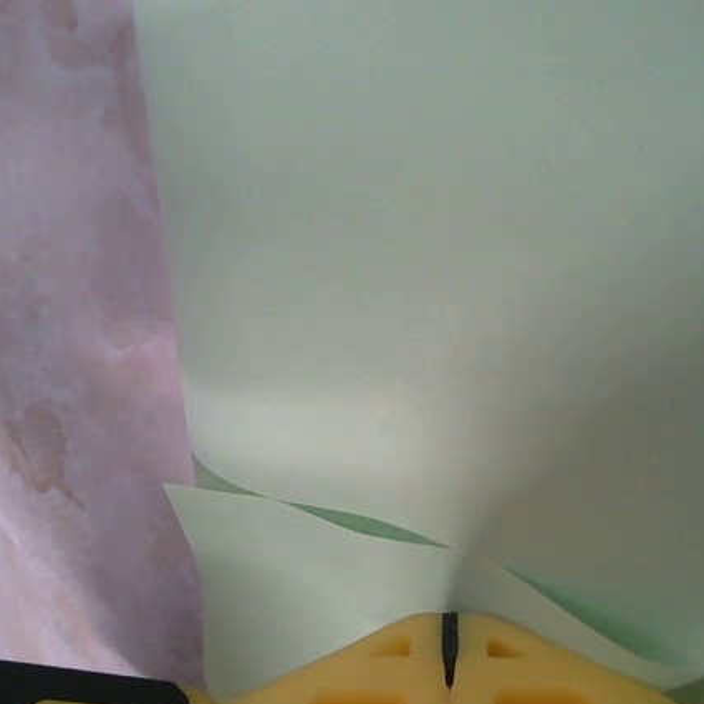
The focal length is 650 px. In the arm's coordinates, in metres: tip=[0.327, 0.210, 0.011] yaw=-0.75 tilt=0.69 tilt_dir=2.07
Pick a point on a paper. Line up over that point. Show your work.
Paper: pixel (512, 257)
Spot straight below the gripper: (463, 642)
Error right in the image: about 0.007 m
Error up in the image: about 0.056 m
Image right, in the arm's axes = (cos(yaw), sin(yaw)) = (cos(-0.75), sin(-0.75)) = (0.732, -0.682)
Image up, in the arm's axes = (-sin(yaw), cos(yaw)) = (0.682, 0.732)
Move = error right * image right + error up * image up = 0.007 * (0.732, -0.682) + 0.056 * (0.682, 0.732) = (0.043, 0.036) m
Goal = tip + move = (0.327, 0.210) + (0.043, 0.036) = (0.370, 0.246) m
Distance to move = sqrt(0.043^2 + 0.036^2) = 0.056 m
Lined up to begin with (within 0.02 m)? 0.056 >= 0.02, so no
